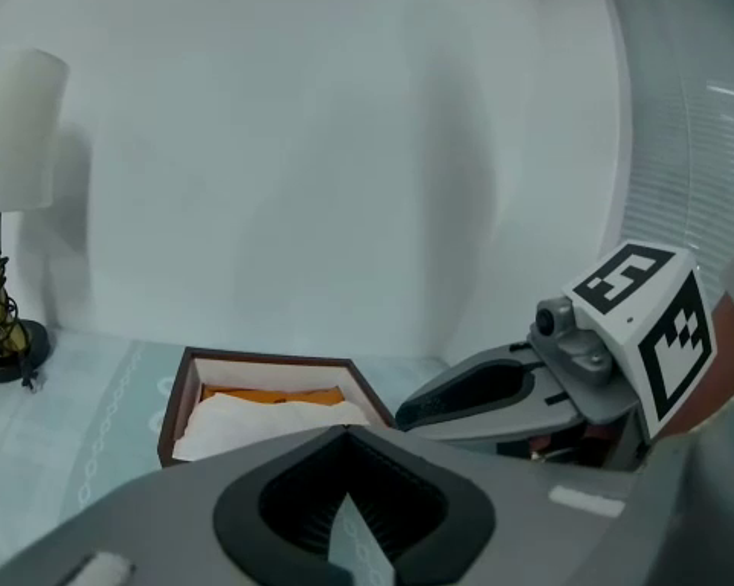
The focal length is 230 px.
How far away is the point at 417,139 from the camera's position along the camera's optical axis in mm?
414

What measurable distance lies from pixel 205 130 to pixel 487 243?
2.211 feet

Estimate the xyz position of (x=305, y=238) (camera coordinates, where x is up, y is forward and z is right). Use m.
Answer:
(0.093, 0.380, -0.102)

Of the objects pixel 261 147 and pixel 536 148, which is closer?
pixel 261 147

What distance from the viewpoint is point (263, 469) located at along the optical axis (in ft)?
0.186

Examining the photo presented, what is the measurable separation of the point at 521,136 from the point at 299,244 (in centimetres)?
67.6

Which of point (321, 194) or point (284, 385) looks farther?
point (321, 194)

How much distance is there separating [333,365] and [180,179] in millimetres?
343

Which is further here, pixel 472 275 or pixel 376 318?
pixel 472 275

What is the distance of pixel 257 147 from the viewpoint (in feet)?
0.971

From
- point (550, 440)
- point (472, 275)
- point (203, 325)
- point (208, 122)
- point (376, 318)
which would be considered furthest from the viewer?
point (472, 275)

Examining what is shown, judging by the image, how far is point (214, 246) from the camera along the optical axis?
1.021 feet

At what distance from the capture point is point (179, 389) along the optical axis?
0.143m

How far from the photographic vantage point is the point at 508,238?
0.579 meters

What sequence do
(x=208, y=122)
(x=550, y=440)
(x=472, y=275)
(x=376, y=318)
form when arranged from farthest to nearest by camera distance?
(x=472, y=275)
(x=376, y=318)
(x=208, y=122)
(x=550, y=440)

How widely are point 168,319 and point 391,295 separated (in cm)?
43.4

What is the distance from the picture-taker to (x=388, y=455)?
0.071m

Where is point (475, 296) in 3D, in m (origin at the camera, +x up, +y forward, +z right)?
(-0.007, 0.635, 0.312)

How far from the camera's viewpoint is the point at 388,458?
7.0cm

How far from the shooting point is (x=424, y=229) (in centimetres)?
49.6

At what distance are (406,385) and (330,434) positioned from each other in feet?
1.356

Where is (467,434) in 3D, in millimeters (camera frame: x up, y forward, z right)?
(-74, 104, 55)

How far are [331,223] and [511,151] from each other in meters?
0.552
